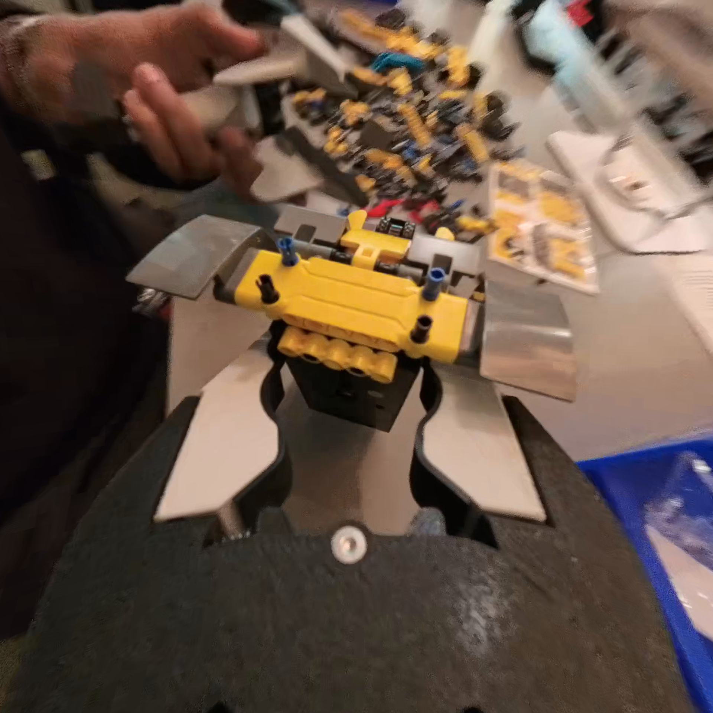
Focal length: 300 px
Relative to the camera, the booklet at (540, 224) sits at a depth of 35.6 centimeters.
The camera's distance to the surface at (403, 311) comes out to 9.1 centimeters.
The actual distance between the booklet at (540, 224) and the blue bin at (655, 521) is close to 31.1 centimeters.
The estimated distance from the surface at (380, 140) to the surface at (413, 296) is 32.3 centimeters.
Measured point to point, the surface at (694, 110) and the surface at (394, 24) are 315.3 centimeters apart.
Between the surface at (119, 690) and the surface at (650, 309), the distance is 48.3 centimeters.
